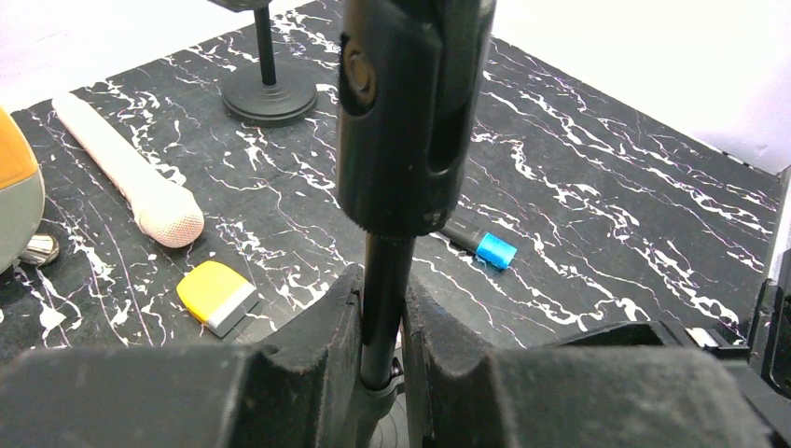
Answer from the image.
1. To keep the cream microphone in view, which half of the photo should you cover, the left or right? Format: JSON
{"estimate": "right"}
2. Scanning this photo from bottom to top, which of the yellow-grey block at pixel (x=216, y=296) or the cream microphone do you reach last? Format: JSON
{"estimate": "the cream microphone"}
